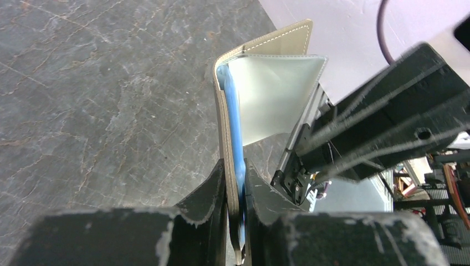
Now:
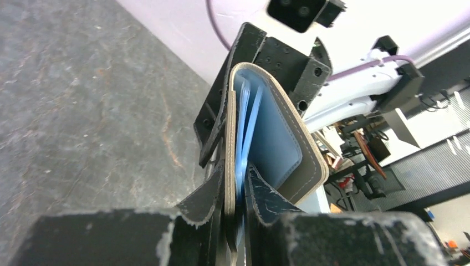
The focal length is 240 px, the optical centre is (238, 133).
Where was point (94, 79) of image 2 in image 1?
[204, 41]
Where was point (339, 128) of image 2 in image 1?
[431, 155]
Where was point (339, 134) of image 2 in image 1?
[429, 161]
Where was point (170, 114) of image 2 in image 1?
hidden
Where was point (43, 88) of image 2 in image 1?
[164, 40]
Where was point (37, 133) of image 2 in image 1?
[152, 80]
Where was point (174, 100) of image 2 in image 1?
hidden
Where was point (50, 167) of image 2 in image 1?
[155, 113]
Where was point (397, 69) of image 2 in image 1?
out of view
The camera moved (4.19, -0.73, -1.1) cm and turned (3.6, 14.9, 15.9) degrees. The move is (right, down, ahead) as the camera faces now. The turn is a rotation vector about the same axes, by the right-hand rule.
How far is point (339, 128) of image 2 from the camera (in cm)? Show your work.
In image 1: (431, 155)
Lens distortion: small
Without the rotation = (431, 155) rotated by (-3.6, -14.9, -15.9) degrees = (346, 128)
Parallax in x = 346 − 339 = 7 px, too small to triangulate
Depth by eye ≈ 145.6 cm
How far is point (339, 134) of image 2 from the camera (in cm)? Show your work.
In image 1: (429, 161)
Lens distortion: small
Without the rotation = (429, 161) rotated by (-3.6, -14.9, -15.9) degrees = (346, 133)
Parallax in x = 346 − 339 = 7 px, too small to triangulate
Depth by eye ≈ 150.6 cm
